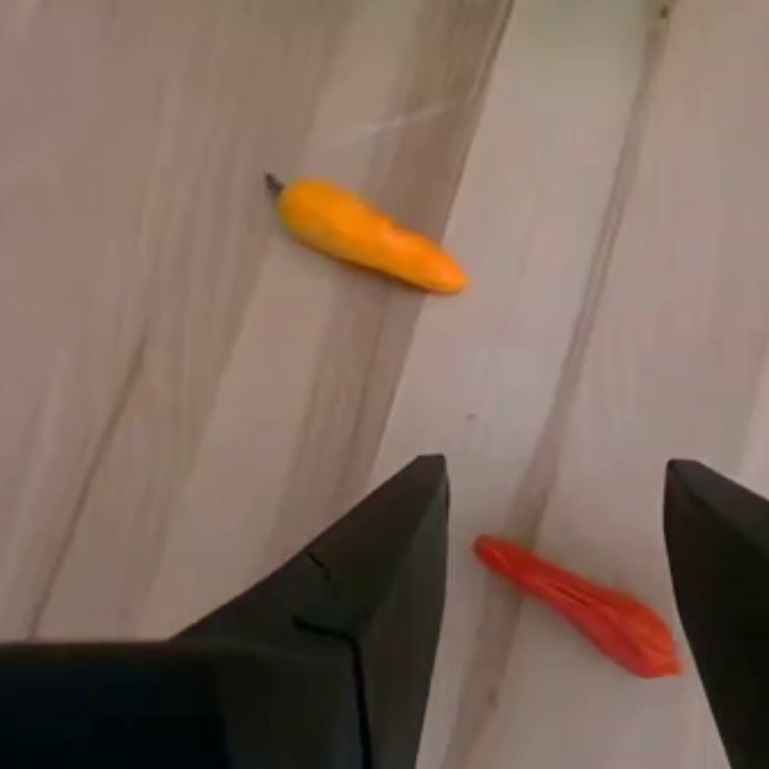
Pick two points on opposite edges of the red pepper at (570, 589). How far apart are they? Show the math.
Actual size ≈ 5.3 cm
Edge pixels: (506, 541), (680, 671)
Apparent size = √((680 - 506)² + (671 - 541)²) = 217 px
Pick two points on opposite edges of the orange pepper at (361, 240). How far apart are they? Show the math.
Actual size ≈ 1.5 cm
Edge pixels: (350, 262), (376, 211)
Apparent size = √((376 - 350)² + (262 - 211)²) = 57 px
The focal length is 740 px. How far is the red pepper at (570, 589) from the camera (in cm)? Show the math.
Depth = focal length × actual size / apparent size = 740 × 5.3 / 217 = 18.1 cm
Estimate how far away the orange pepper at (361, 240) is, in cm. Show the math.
Depth = focal length × actual size / apparent size = 740 × 1.5 / 57 = 19.5 cm
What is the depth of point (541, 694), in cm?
18.5
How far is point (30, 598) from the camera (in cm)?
18.9
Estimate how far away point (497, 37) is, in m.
0.220
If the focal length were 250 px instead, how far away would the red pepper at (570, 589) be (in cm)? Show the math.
Depth = focal length × actual size / apparent size = 250 × 5.3 / 217 = 6.1 cm
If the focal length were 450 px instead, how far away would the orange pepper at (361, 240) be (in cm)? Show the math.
Depth = focal length × actual size / apparent size = 450 × 1.5 / 57 = 11.8 cm
